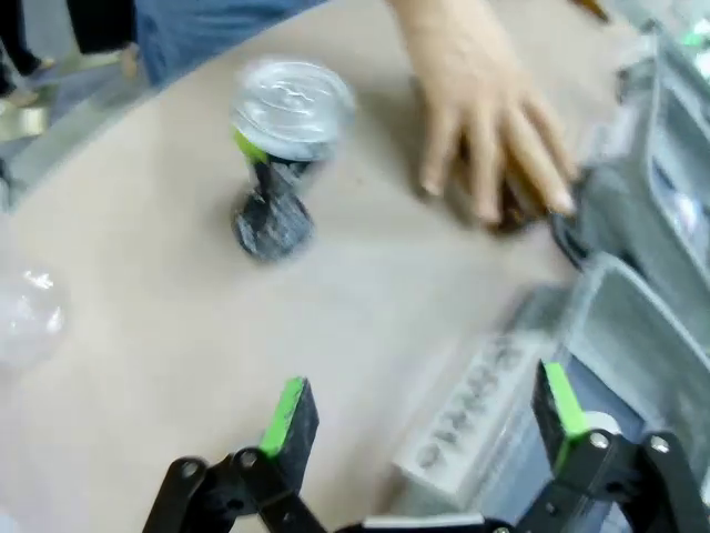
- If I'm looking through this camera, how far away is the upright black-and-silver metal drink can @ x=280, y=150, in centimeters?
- Roughly 16.2 centimeters from the viewpoint.
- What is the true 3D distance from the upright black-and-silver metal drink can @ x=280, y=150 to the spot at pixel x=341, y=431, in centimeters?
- They're about 17.8 centimeters apart.
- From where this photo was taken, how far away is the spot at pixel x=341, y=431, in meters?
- It's about 0.248 meters away.
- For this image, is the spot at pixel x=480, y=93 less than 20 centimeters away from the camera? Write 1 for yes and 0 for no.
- 0
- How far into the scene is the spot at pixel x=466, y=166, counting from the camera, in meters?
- It's 0.342 meters away.
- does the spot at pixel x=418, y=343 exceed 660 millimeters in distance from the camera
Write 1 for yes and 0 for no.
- 0
